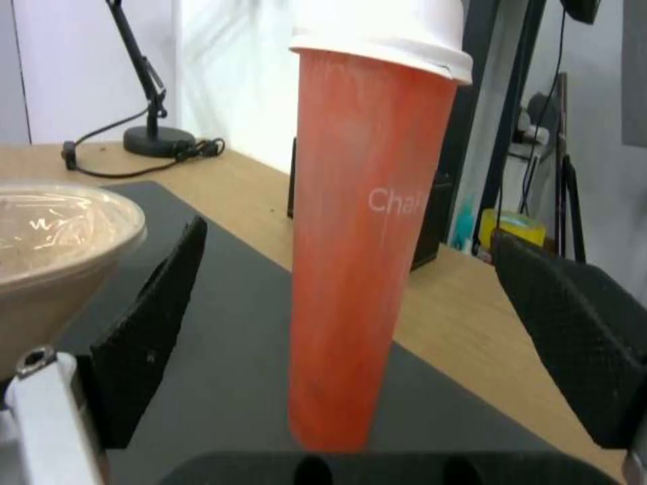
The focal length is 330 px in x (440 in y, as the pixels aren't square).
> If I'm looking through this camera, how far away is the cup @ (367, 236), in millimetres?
Approximately 154 mm.
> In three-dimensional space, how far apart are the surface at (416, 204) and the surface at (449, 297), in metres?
Approximately 0.27 m.
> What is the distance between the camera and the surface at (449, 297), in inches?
Approximately 16 in.
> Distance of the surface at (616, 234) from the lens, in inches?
Approximately 76 in.
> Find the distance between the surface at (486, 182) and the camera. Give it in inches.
Approximately 42 in.
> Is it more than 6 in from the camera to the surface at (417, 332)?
Yep.
